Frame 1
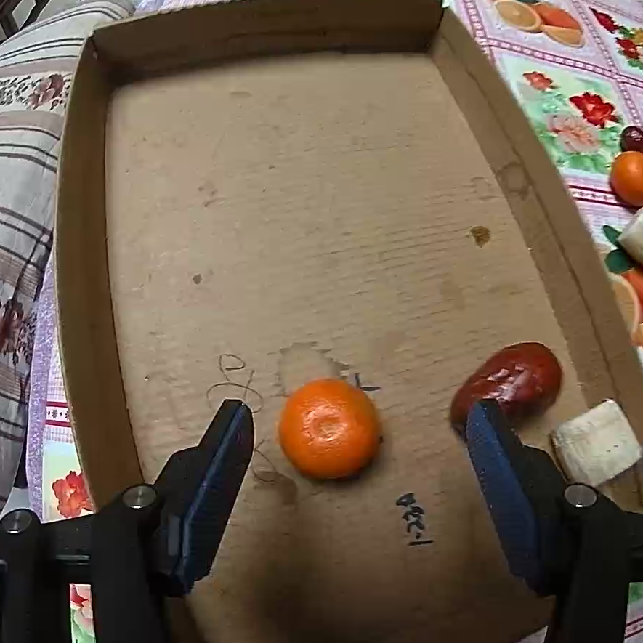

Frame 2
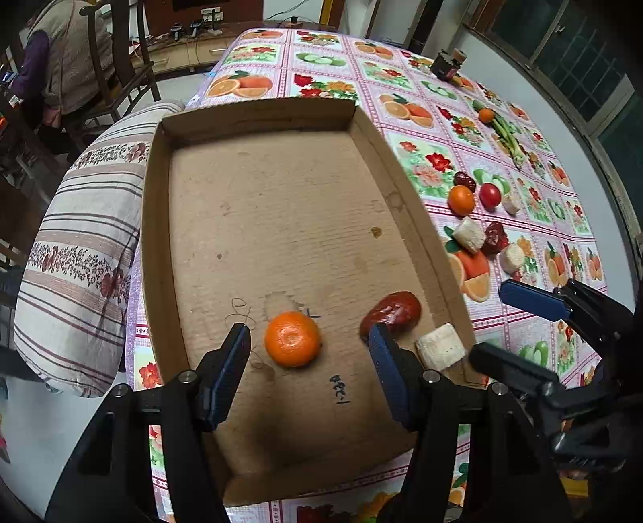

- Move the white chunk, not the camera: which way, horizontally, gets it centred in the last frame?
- Left.
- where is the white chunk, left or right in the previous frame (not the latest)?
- Right.
